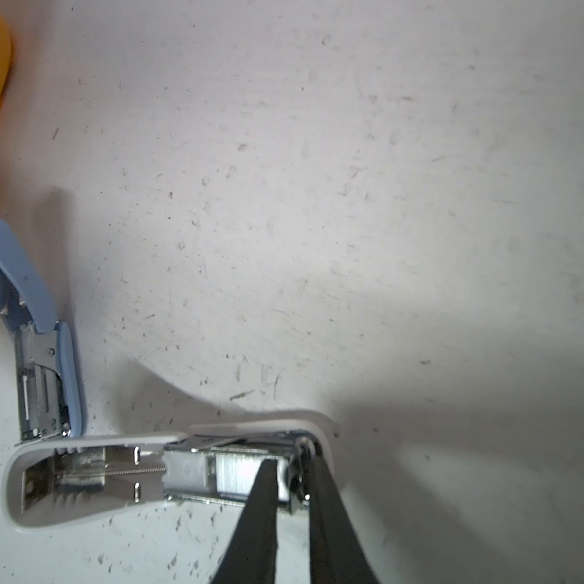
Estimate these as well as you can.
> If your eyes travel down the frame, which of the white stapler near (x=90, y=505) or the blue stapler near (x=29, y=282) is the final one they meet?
The white stapler.
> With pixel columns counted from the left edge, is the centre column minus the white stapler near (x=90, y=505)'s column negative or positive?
Positive.
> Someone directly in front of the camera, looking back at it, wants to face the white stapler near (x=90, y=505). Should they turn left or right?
Right.
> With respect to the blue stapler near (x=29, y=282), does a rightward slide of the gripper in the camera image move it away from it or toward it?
Away from it.
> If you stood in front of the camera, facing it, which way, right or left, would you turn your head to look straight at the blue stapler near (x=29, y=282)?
Right.
